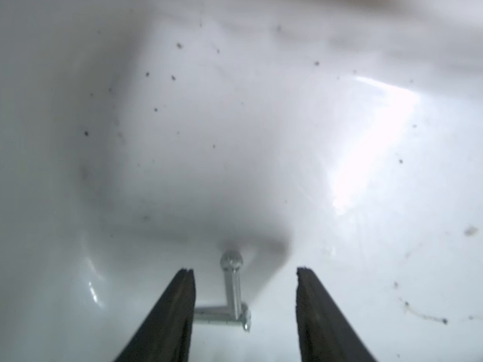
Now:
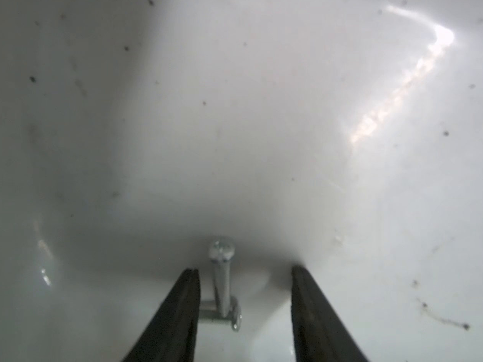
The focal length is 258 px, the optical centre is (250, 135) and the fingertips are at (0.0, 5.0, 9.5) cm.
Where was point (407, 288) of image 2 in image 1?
[390, 289]
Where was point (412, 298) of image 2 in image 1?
[395, 298]
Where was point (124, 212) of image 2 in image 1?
[152, 230]
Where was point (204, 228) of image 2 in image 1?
[219, 241]
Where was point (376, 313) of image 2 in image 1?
[371, 312]
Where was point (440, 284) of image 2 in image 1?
[417, 284]
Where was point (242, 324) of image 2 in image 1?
[252, 325]
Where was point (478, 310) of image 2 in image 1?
[453, 306]
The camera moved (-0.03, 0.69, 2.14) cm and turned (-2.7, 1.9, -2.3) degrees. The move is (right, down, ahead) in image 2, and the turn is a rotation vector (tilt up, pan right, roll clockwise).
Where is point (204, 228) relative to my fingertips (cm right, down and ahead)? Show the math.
Same point in image 1: (219, 241)
Lens distortion: small
Corrected for the turn = (219, 241) rotated by (2.7, -1.9, 2.3) degrees = (207, 226)
Parallax in x = 207 - 204 = 3 px, too small to triangulate
Depth by eye ≈ 8.7 cm
Right of the camera ≈ -1.6 cm
Down from the camera ≈ 3.0 cm
Offset = (right, down, depth) - fingertips = (-1.6, 3.0, 8.7) - (0.0, 5.0, 9.5) = (-1.6, -2.0, -0.8) cm
Would closing now pinch that exact spot? no
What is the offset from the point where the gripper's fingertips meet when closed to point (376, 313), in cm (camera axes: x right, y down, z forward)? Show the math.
Same point in image 1: (371, 312)
Lens distortion: small
Corrected for the turn = (371, 312) rotated by (2.7, -1.9, 2.3) degrees = (351, 297)
Parallax in x = 351 - 376 = -25 px
Pixels from centre = 351 - 250 = 101 px
Depth = (focal length * move right - pixels from centre * move ahead) / parallax = (258 * (-0.03) - 101 * 2.14) / (-25) = (-7.74 - 216.14) / (-25) = -223.88 / (-25) = 9.0 cm
Right of the camera ≈ 4.4 cm
Down from the camera ≈ 5.8 cm
Offset = (right, down, depth) - fingertips = (4.4, 5.8, 9.0) - (0.0, 5.0, 9.5) = (4.4, 0.8, -0.5) cm
Would closing now pinch that exact spot? maybe
